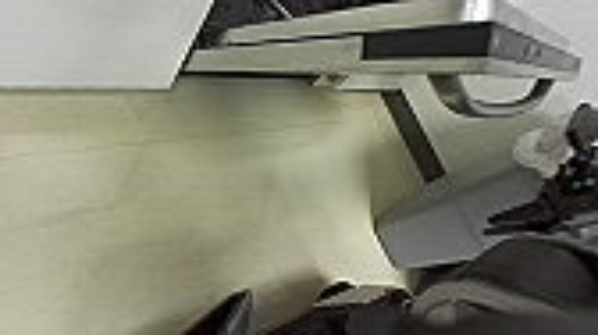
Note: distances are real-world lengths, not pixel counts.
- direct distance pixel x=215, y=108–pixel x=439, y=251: 849 mm.
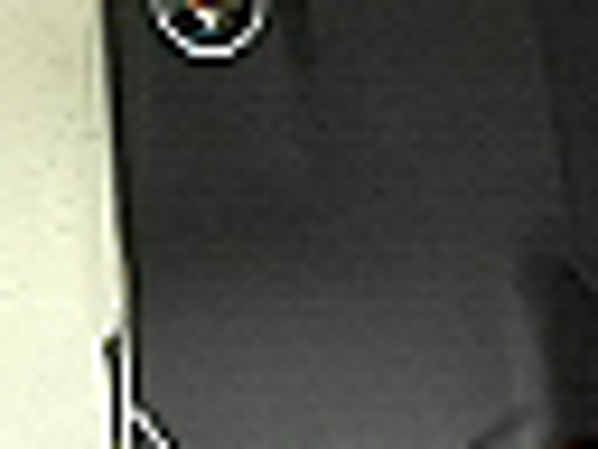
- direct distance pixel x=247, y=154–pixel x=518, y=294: 151 mm.
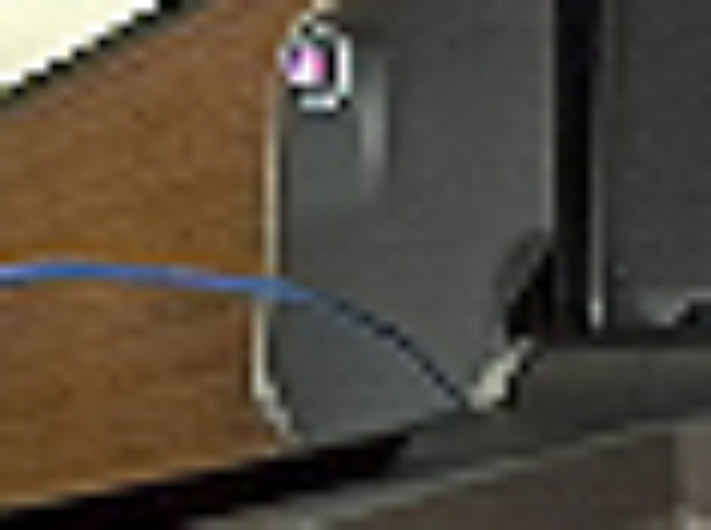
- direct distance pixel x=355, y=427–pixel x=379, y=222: 120 mm.
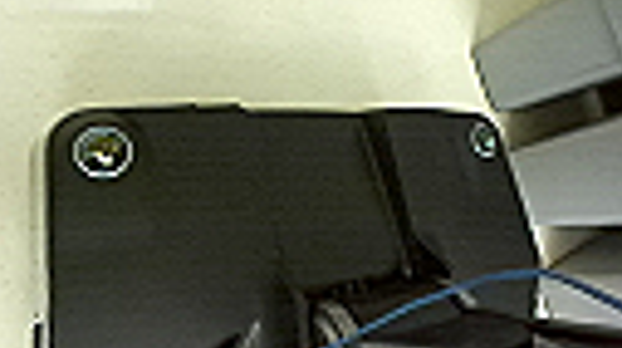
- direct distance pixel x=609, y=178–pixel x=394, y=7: 603 mm.
